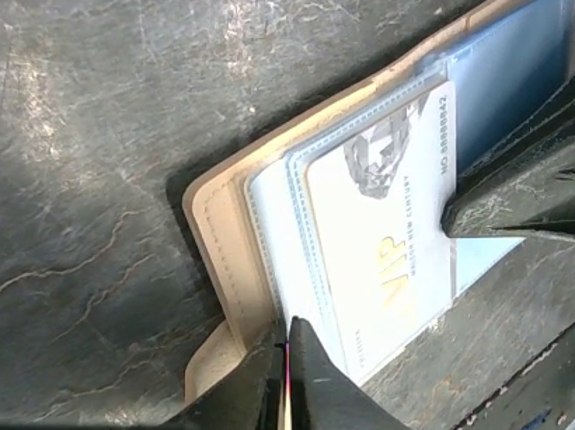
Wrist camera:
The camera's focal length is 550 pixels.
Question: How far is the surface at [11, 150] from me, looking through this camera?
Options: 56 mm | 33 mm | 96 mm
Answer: 96 mm

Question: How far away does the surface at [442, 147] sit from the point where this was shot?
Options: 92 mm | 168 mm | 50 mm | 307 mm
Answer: 168 mm

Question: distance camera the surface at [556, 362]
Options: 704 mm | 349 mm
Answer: 349 mm

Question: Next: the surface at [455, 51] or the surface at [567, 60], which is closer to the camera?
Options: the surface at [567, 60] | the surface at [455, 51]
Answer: the surface at [455, 51]

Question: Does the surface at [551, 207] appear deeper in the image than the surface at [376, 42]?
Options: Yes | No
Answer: Yes

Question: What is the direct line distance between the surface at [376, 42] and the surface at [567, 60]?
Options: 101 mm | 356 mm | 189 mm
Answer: 101 mm

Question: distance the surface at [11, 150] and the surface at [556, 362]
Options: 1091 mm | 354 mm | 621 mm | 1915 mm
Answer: 354 mm

